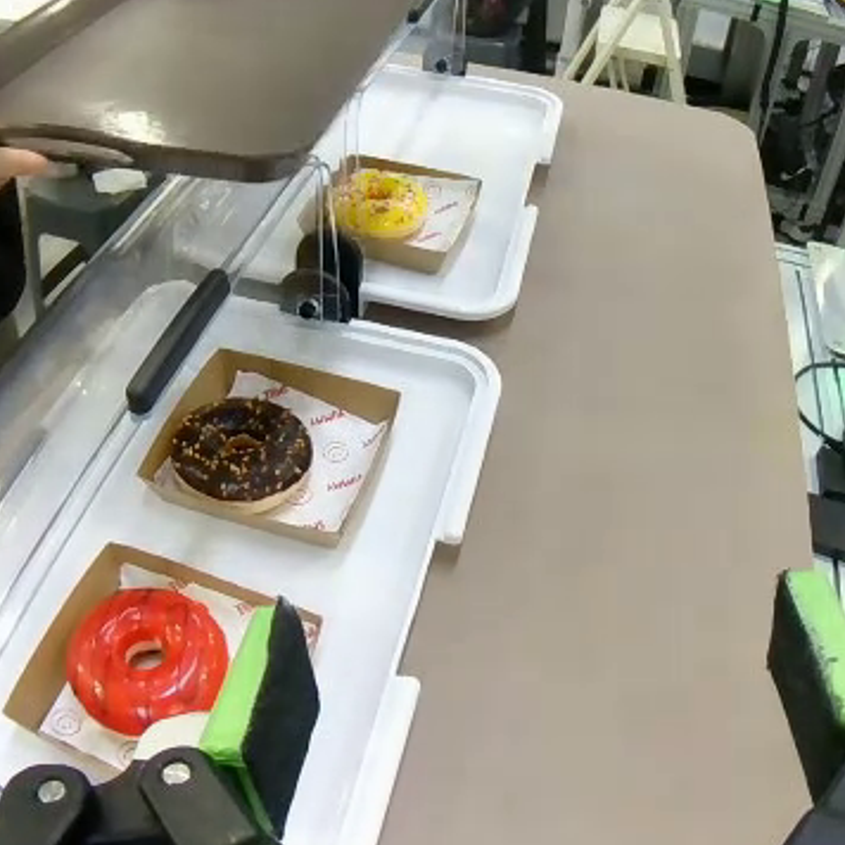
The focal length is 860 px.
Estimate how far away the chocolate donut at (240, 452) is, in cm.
57.5
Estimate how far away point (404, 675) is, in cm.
47.7
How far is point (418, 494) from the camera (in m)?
0.565
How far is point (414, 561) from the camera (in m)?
0.524
